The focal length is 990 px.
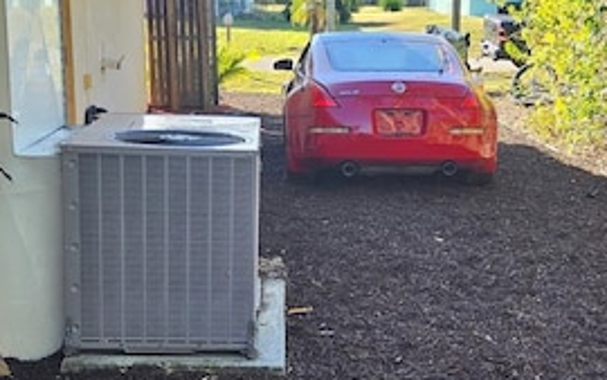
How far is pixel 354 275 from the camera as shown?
661 centimetres

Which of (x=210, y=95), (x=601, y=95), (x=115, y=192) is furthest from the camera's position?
(x=210, y=95)

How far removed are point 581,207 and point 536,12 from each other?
5349mm

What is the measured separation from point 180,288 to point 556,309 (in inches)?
94.1

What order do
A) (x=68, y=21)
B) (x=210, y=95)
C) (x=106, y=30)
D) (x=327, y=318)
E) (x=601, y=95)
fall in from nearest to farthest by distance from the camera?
(x=327, y=318)
(x=68, y=21)
(x=106, y=30)
(x=601, y=95)
(x=210, y=95)

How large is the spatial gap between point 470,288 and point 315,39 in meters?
5.09

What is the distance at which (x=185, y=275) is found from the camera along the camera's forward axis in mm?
4772

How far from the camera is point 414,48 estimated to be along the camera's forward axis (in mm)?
10249

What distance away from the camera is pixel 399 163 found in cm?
926

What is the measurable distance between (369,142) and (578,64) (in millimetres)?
4130

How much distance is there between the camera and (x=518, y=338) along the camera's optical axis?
5361 mm

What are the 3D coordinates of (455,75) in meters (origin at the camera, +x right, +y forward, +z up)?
(1.49, 9.69, 1.12)

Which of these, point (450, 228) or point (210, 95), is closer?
point (450, 228)

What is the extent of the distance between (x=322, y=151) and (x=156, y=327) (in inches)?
181

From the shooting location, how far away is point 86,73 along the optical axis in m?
8.06

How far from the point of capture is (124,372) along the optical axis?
469 centimetres

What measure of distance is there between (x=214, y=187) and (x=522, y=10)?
10.8m

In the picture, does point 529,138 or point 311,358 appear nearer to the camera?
point 311,358

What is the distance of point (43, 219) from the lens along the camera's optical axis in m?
4.71

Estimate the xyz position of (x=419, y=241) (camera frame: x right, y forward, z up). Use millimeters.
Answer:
(889, 7533, -399)

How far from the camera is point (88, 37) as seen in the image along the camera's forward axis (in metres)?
8.30

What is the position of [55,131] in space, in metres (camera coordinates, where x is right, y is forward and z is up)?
(-1.31, 5.30, 0.31)

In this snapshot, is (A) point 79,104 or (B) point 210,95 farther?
(B) point 210,95
